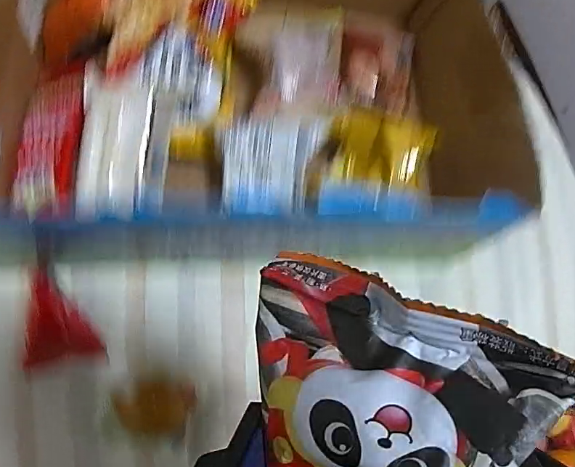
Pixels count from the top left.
Point (23, 44) appears at a camera distance of 284 millimeters.
Along the camera's viewing axis, point (562, 230) is 356 millimeters out.
Depth-wise, of point (424, 147) and point (62, 457), the nearer is point (62, 457).
Judging by eye, the cardboard box at pixel (231, 230) is 252 millimeters from the camera.
Measured from the camera, the panda snack packet at pixel (398, 441) is 75 millimeters away.
distance from the cardboard box at pixel (231, 230) to the panda snack packet at pixel (398, 441) is roughly 189 millimeters
In the real scene, point (157, 47) and point (424, 147) are separated by 221 millimeters, point to point.
